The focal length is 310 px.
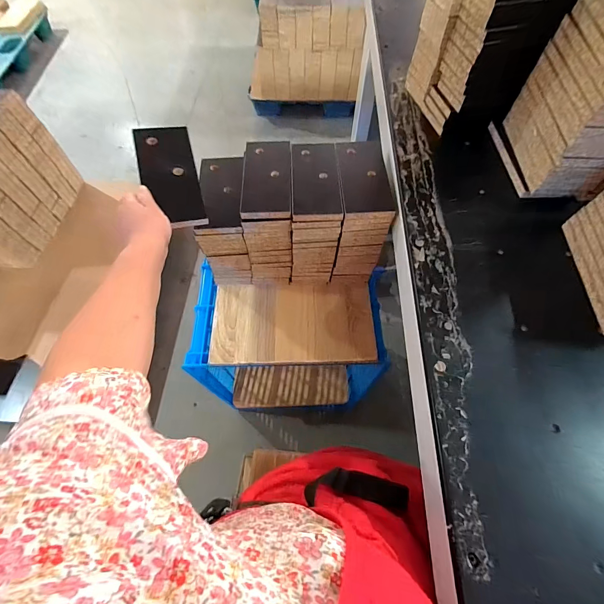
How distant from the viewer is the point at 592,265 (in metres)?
0.45

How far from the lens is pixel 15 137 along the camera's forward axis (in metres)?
1.43

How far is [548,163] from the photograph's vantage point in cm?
48.5

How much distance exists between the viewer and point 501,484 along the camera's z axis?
37.6 cm

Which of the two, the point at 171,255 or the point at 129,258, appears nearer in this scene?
the point at 129,258

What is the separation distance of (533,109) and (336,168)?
335 mm

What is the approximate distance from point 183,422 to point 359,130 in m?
1.45

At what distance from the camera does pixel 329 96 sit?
2127 millimetres

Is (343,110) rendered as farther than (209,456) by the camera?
Yes

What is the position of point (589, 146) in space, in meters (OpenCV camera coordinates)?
(0.404, -0.219, 0.442)

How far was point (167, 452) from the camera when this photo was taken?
0.774 ft

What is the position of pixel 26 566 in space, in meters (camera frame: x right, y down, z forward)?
(-0.097, 0.093, 0.111)

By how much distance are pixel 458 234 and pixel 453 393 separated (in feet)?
0.90

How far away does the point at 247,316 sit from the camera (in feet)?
2.42

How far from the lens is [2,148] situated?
1.40 m

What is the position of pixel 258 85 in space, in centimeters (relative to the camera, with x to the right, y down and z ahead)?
(-29.7, -147.4, 213.5)

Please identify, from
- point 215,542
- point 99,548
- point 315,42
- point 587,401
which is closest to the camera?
point 99,548

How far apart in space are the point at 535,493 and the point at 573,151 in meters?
0.46

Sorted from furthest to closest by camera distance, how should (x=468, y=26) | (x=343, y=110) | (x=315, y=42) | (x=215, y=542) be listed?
1. (x=343, y=110)
2. (x=315, y=42)
3. (x=468, y=26)
4. (x=215, y=542)

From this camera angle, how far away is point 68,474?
16.2 cm

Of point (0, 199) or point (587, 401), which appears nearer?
point (587, 401)

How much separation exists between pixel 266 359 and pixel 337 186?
1.259 feet

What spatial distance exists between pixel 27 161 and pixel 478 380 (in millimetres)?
2040
